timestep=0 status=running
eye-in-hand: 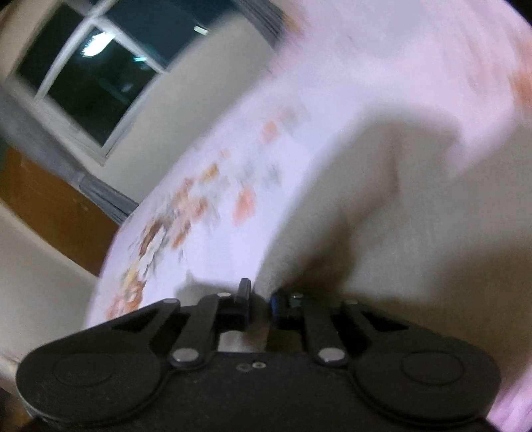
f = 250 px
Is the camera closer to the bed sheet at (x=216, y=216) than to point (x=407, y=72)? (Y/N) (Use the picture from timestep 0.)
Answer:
N
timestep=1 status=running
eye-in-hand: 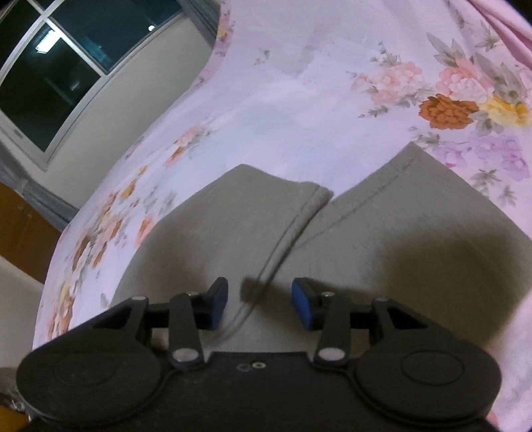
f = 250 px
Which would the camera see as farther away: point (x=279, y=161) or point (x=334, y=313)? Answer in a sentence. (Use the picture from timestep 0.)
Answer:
Comparing how far point (x=279, y=161) and point (x=334, y=313) are from the camera, the farther is point (x=279, y=161).
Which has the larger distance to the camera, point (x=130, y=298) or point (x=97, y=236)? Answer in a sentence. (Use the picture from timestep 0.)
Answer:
Between point (x=130, y=298) and point (x=97, y=236), the more distant from the lens is point (x=97, y=236).
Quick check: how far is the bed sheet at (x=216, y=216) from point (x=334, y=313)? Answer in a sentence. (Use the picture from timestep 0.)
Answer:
The Euclidean distance from the bed sheet at (x=216, y=216) to point (x=334, y=313) measures 0.357 m.
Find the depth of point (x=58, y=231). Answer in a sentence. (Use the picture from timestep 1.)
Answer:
Point (x=58, y=231) sits 1.662 m from the camera.
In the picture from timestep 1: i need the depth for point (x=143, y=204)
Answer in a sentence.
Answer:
Seen from the camera, point (x=143, y=204) lies at a depth of 0.433 m.
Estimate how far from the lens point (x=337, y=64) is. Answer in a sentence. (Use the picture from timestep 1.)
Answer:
Measured from the camera, point (x=337, y=64) is 0.286 m away.
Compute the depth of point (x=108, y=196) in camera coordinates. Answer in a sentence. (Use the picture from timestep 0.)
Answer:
Point (x=108, y=196) sits 1.755 m from the camera.
